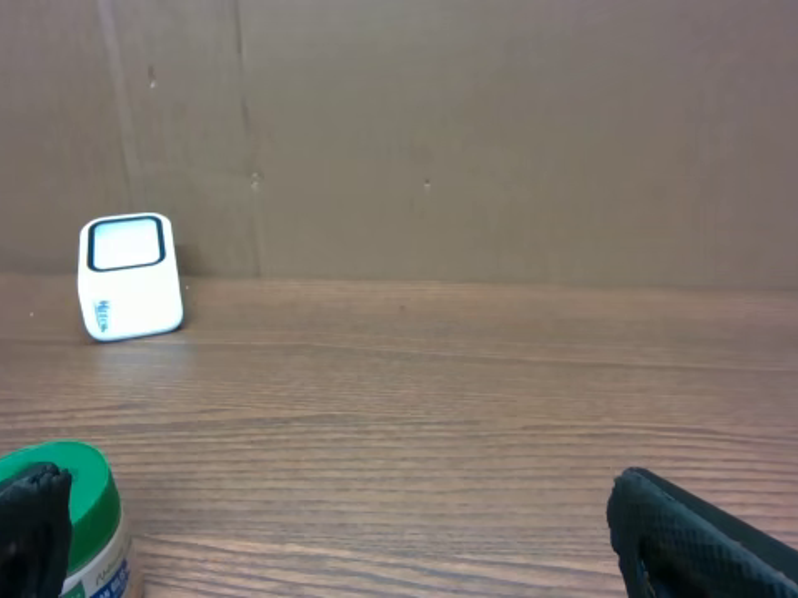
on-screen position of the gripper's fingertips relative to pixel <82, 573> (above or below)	above
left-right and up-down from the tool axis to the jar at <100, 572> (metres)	left 0.109; down 0.133
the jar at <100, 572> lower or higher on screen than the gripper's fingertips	lower
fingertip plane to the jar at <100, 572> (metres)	0.088
